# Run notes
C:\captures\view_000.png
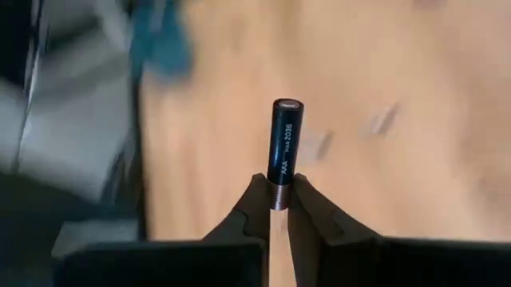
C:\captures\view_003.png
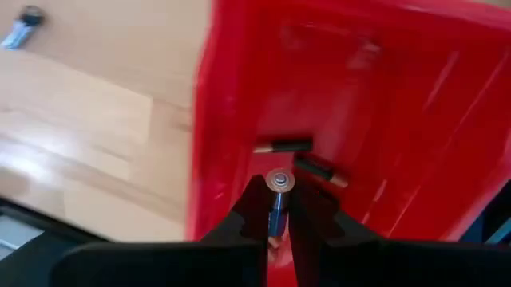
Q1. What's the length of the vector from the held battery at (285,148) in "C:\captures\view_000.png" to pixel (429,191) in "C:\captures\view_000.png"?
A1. Roughly 299mm.

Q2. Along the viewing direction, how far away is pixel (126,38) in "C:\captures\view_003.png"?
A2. Roughly 188mm.

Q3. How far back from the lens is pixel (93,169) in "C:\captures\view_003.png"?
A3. Roughly 253mm.

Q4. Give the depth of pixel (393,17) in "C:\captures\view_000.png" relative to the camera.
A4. Roughly 395mm.

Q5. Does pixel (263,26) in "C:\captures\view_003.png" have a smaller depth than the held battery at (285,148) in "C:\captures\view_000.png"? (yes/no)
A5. No.

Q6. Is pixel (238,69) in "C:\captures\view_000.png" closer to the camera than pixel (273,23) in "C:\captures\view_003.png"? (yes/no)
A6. No.

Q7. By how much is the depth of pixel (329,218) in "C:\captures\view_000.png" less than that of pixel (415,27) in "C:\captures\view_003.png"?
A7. 78mm.

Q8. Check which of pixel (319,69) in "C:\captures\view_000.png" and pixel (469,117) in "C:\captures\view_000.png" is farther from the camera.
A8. Pixel (319,69) in "C:\captures\view_000.png".

